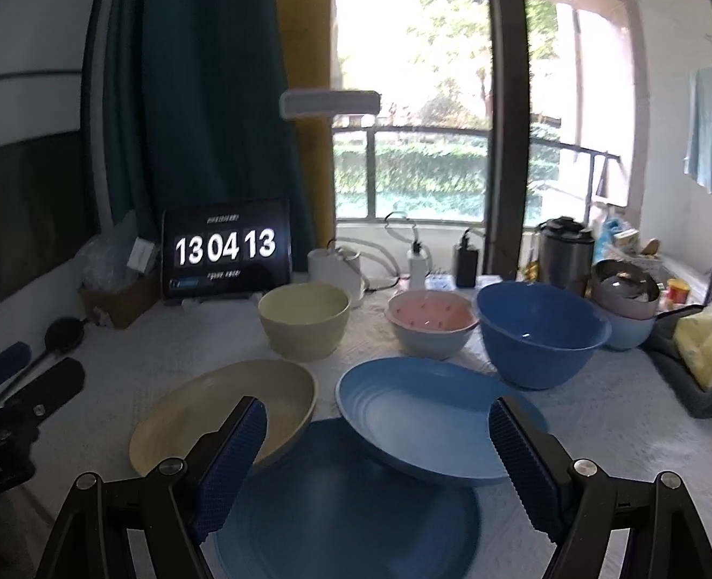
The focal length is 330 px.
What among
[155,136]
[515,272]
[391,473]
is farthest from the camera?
[515,272]

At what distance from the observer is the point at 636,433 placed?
0.756ft

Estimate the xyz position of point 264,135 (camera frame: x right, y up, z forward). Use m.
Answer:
(-0.162, 0.268, 0.521)

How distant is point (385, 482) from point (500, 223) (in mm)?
573

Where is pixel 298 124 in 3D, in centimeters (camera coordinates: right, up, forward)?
(-10.0, 28.0, 50.9)

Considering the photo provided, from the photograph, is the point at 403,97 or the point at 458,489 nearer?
the point at 458,489

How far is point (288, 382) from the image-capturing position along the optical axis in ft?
1.062

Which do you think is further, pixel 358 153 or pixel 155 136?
pixel 358 153

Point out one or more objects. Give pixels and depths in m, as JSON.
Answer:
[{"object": "tabletop", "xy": [624, 414], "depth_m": 0.260}]

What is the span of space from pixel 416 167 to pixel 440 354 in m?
1.794

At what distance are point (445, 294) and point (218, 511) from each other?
420mm

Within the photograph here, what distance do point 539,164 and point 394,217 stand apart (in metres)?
1.053

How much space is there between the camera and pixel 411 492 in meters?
0.226

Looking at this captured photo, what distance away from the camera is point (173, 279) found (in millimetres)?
537

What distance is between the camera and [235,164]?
22.60 inches

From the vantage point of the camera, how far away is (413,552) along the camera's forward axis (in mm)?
175

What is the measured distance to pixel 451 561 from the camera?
162 mm

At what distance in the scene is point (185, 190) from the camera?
0.586 meters
